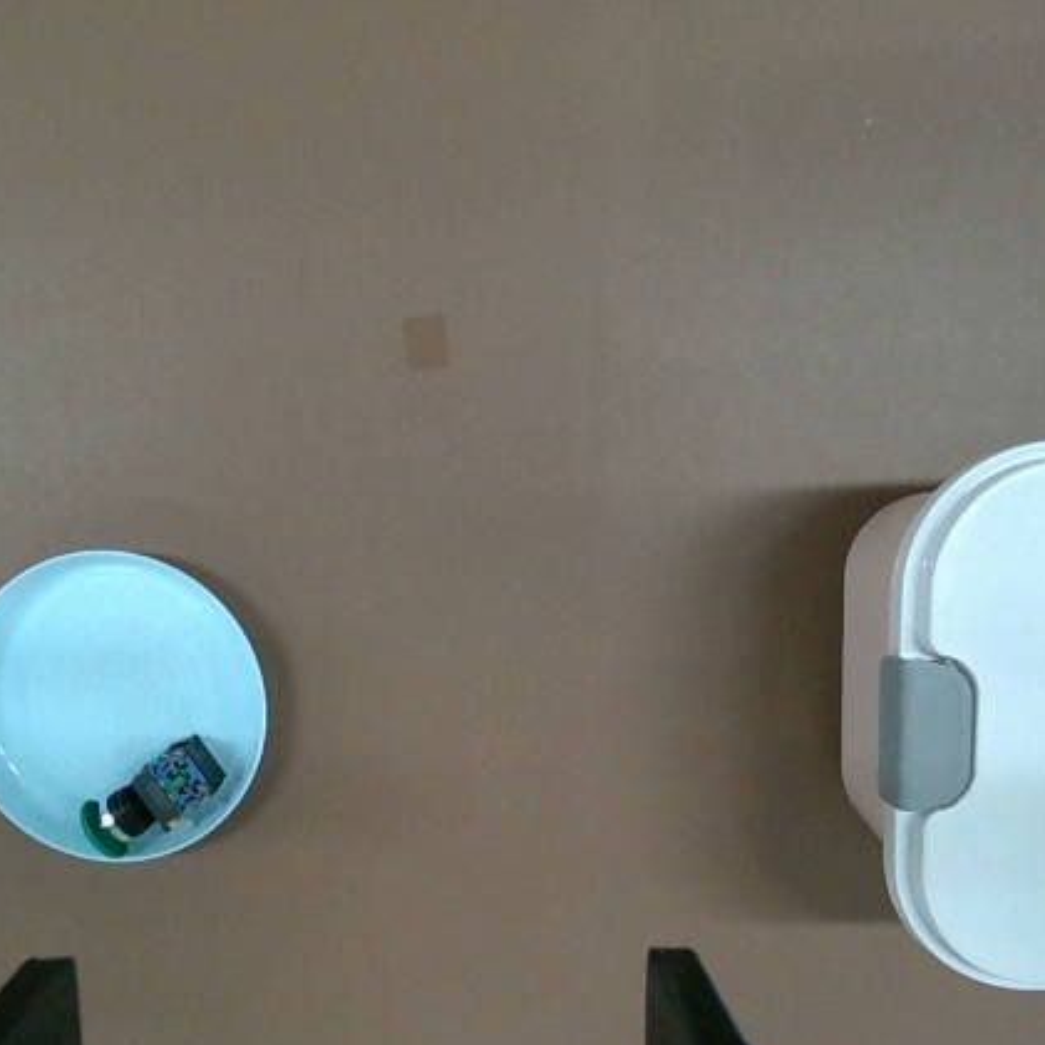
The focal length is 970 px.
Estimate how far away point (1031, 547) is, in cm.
38.6
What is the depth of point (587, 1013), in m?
0.585
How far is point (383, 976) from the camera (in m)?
0.589
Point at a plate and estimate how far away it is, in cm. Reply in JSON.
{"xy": [105, 656], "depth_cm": 57.0}
